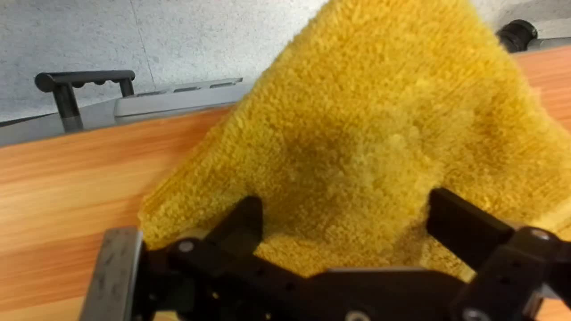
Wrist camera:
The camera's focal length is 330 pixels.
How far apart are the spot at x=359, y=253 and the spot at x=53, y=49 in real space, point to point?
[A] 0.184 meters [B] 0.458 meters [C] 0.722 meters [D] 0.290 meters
[C] 0.722 meters
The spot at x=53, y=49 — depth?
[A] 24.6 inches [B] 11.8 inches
[A] 24.6 inches
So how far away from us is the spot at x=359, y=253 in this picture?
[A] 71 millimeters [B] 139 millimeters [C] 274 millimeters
[B] 139 millimeters
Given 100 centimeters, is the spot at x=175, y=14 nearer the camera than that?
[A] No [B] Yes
[B] Yes
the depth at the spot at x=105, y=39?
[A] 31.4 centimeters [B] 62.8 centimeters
[B] 62.8 centimeters
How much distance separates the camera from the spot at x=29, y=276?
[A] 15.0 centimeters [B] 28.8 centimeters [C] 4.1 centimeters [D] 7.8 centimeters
[A] 15.0 centimeters
